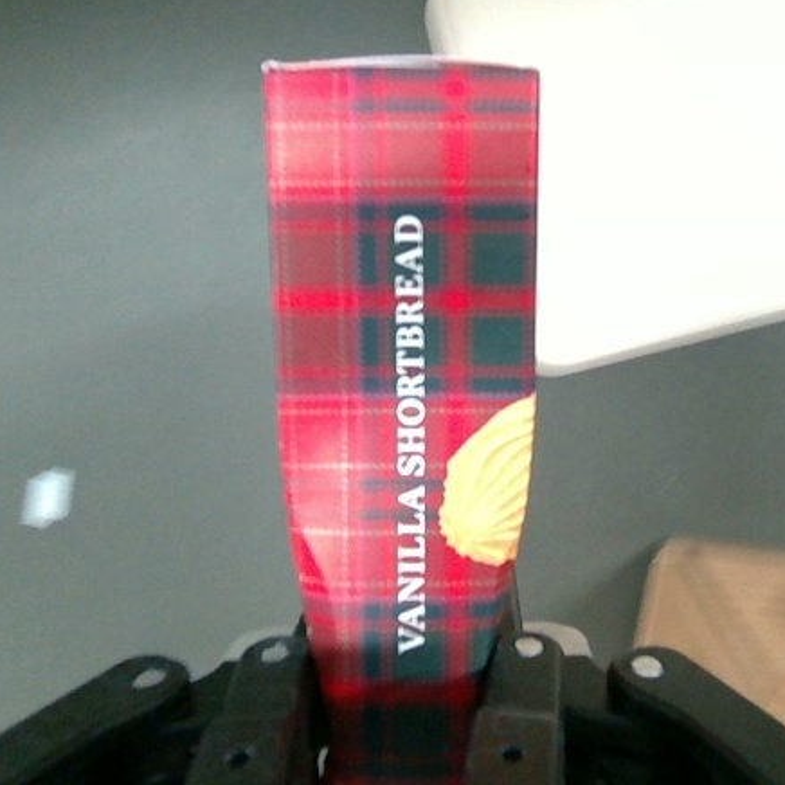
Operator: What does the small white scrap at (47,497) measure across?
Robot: 3.4 centimeters
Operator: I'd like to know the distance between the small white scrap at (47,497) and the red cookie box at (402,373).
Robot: 49.9 centimeters
